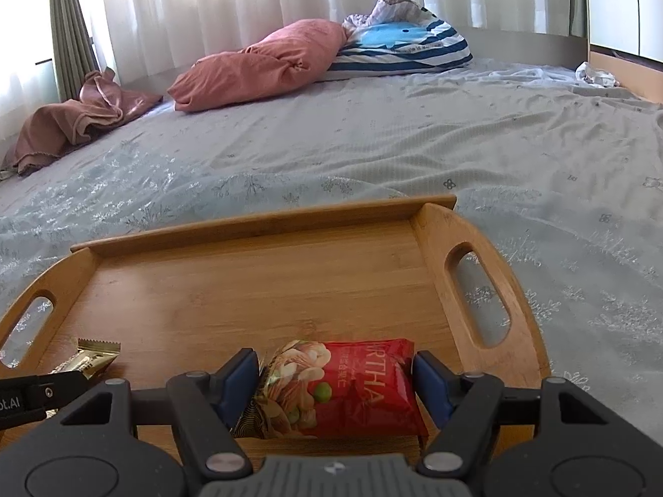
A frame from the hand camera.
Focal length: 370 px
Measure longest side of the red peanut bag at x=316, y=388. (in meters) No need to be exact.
0.05
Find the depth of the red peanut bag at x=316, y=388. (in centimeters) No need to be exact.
12
